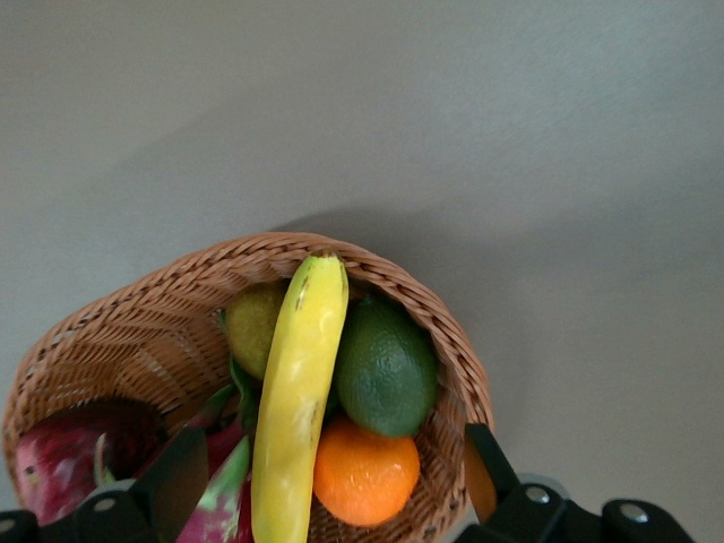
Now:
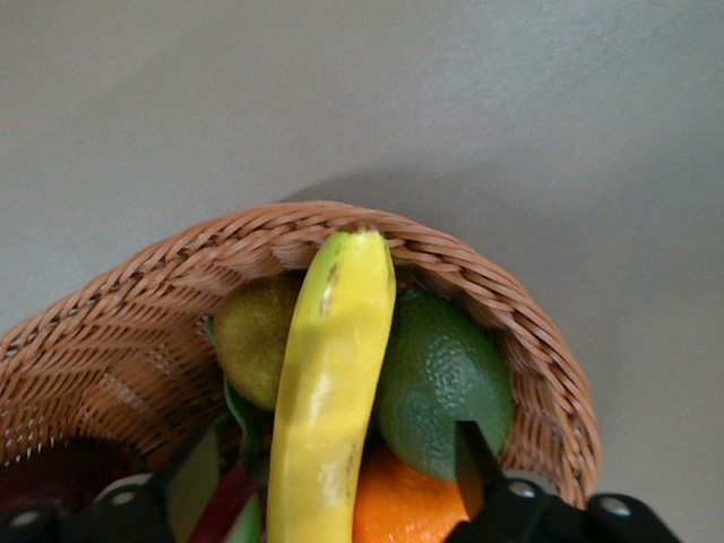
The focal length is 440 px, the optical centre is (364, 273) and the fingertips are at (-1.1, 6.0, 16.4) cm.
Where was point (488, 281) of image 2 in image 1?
[416, 295]
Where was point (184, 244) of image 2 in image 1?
[210, 256]
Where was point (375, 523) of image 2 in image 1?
[331, 463]
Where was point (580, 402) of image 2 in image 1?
[479, 384]
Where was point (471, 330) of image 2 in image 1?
[406, 329]
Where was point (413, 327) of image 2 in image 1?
[364, 323]
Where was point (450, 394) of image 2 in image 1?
[385, 371]
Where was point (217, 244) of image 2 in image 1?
[232, 257]
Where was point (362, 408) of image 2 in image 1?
[323, 376]
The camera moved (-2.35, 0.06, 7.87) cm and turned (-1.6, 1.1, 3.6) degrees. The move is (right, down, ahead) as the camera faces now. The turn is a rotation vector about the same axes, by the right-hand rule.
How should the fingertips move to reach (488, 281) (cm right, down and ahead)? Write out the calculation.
Same point in image 1: (416, 295)
Lens distortion: small
Without the rotation = (416, 295) rotated by (1.6, -1.1, -3.6) degrees = (408, 280)
Parallax in x = 408 - 488 = -80 px
Pixels from centre = 408 - 364 = 44 px
Depth = (focal length * move right - pixels from centre * move ahead) / parallax = (440 * (-2.35) - 44 * 7.87) / (-80) = (-1034 - 346.28) / (-80) = -1380.28 / (-80) = 17.3 cm
Right of the camera = (x - centre x) * depth / focal length = (488 - 364) * 17.3 / 440 = 4.9 cm
Down from the camera = (y - centre y) * depth / focal length = (281 - 273) * 17.3 / 440 = 0.3 cm
From the fingertips = (right, down, depth) - fingertips = (4.9, 0.3, 17.3) - (-1.1, 6.0, 16.4) = (6.0, -5.7, 0.9) cm
Would closing now pinch that exact spot? no
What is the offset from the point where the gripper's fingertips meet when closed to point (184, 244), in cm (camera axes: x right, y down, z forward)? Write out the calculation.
Same point in image 1: (210, 256)
Lens distortion: small
Without the rotation = (210, 256) rotated by (1.6, -1.1, -3.6) degrees = (199, 254)
Parallax in x = 199 - 184 = 15 px
Pixels from centre = 199 - 364 = -165 px
Depth = (focal length * move right - pixels from centre * move ahead) / parallax = (440 * (-2.35) - (-165) * 7.87) / 15 = (-1034 - (-1298.55)) / 15 = 264.55 / 15 = 17.6 cm
Right of the camera = (x - centre x) * depth / focal length = (184 - 364) * 17.6 / 440 = -7.2 cm
Down from the camera = (y - centre y) * depth / focal length = (244 - 273) * 17.6 / 440 = -1.2 cm
From the fingertips = (right, down, depth) - fingertips = (-7.2, -1.2, 17.6) - (-1.1, 6.0, 16.4) = (-6.1, -7.2, 1.2) cm
Would closing now pinch that exact spot? no
